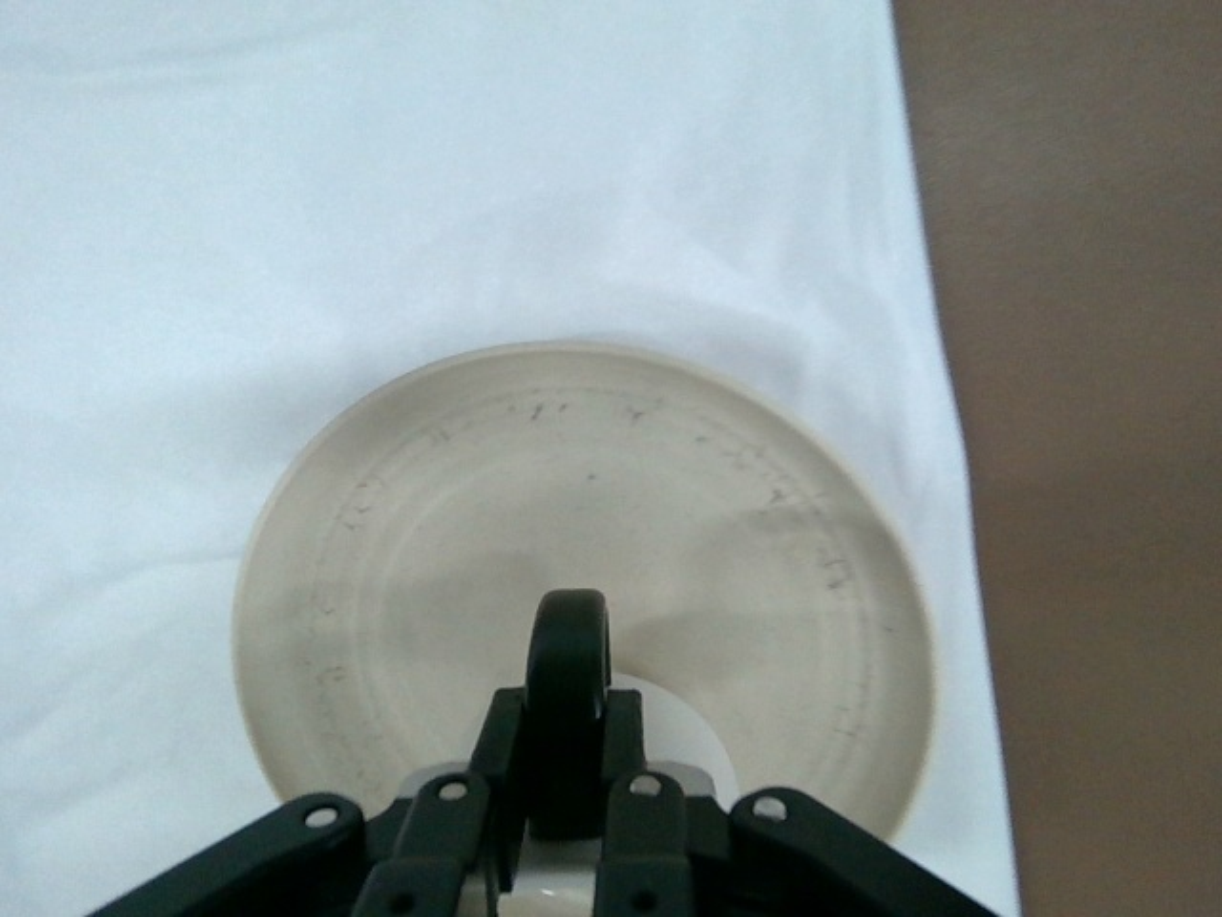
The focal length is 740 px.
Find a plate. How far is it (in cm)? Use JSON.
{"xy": [503, 476], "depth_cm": 24.2}
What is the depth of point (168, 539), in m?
0.265
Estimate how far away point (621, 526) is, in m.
0.242
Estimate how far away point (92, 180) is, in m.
0.239
